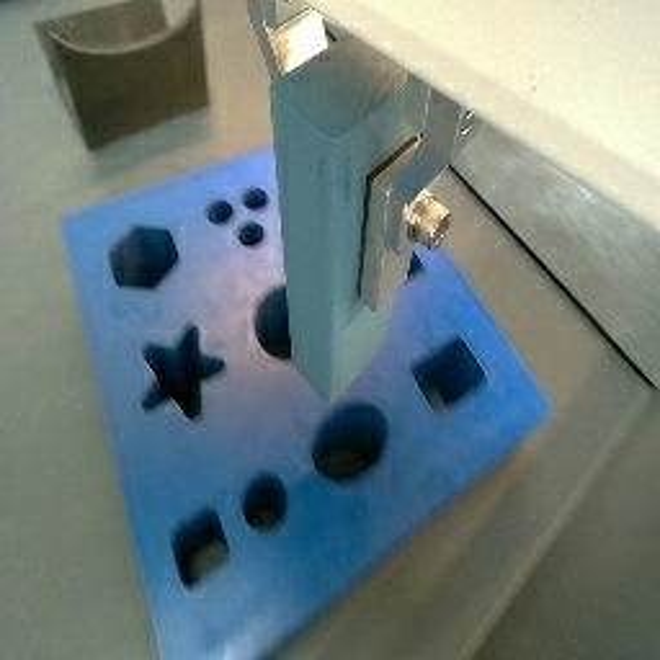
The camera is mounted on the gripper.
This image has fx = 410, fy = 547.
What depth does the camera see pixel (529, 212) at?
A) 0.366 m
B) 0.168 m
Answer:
A
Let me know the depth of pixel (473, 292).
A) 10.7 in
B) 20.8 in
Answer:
A
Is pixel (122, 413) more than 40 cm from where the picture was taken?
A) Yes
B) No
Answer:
B
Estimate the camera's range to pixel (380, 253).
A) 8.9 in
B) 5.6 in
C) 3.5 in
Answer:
B
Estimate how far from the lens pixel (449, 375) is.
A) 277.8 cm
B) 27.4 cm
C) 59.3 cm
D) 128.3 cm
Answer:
B
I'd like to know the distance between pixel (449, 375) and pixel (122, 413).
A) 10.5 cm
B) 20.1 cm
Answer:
B
